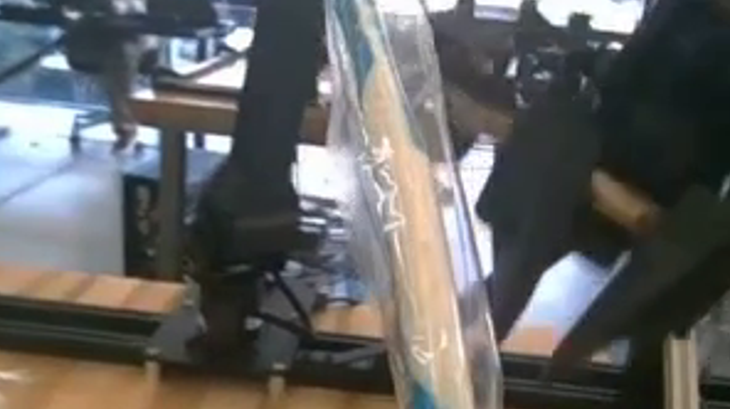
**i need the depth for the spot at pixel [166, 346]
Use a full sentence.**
The distance between the lens and the spot at pixel [166, 346] is 0.681 m.

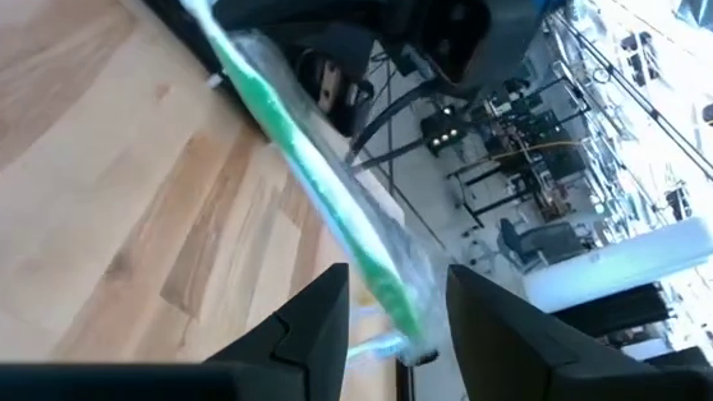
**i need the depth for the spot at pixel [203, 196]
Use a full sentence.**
The distance between the lens and the spot at pixel [203, 196] is 0.411 m.

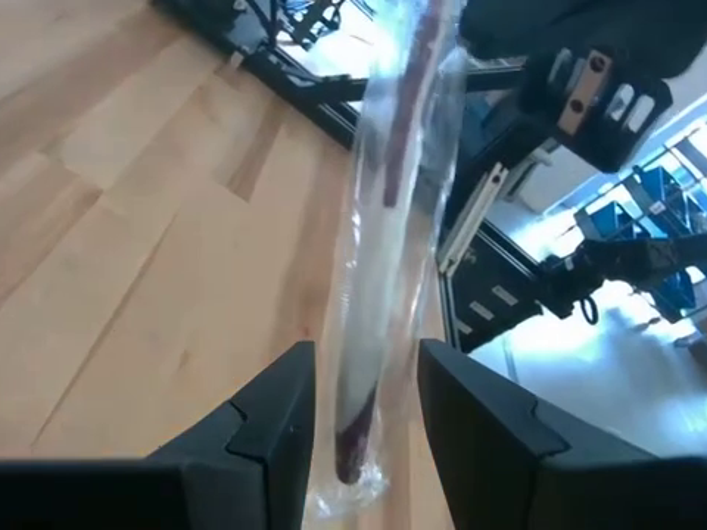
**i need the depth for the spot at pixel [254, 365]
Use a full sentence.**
The distance between the lens and the spot at pixel [254, 365] is 0.294 m.

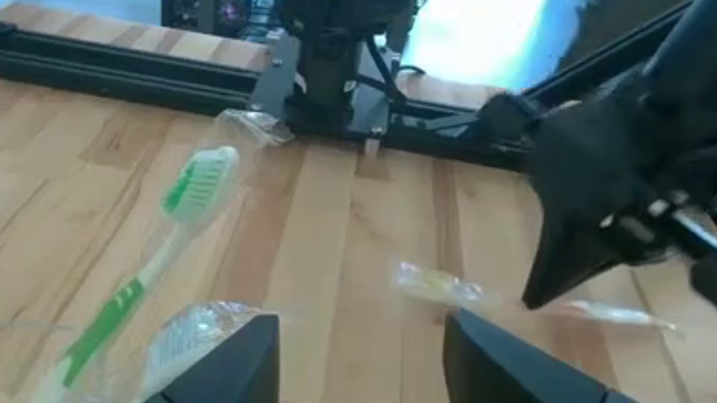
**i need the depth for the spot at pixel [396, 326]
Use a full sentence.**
The distance between the lens and the spot at pixel [396, 326] is 0.389 m.

